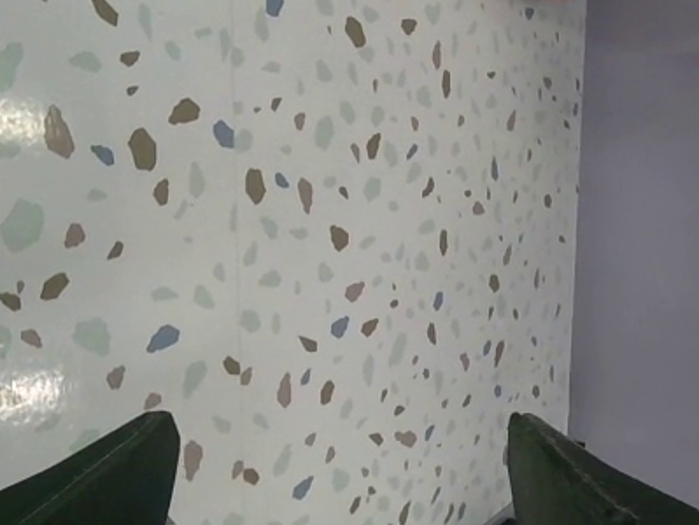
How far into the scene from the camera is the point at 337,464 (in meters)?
0.442

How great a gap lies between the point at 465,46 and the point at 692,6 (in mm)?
332

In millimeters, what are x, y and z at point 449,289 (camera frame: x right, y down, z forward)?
(80, 22, 544)

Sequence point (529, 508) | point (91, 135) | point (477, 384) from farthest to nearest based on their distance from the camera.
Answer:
point (477, 384) → point (91, 135) → point (529, 508)

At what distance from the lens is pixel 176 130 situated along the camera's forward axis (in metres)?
0.332

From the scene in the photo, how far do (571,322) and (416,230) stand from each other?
389 mm

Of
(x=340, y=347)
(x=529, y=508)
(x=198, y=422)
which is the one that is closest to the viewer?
(x=529, y=508)

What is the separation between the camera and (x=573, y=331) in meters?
0.807

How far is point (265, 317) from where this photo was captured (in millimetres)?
383

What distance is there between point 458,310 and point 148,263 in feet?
0.985

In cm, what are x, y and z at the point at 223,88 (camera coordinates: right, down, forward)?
(-6.3, -8.7, 35.3)

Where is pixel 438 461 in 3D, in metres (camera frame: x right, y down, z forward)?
(0.073, 0.163, 0.547)

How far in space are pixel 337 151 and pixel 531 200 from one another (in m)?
0.298

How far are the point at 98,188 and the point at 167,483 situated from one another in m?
0.194

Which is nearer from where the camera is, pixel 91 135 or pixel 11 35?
pixel 11 35

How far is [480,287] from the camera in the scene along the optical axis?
1.924 feet

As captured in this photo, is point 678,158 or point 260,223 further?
point 678,158

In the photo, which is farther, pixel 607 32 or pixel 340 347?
pixel 607 32

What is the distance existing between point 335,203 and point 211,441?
0.530ft

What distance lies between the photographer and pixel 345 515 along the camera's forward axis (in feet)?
1.481

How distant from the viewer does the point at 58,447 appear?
29.0cm

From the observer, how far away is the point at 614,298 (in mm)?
778

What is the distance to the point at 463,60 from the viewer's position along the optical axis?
1.773 ft
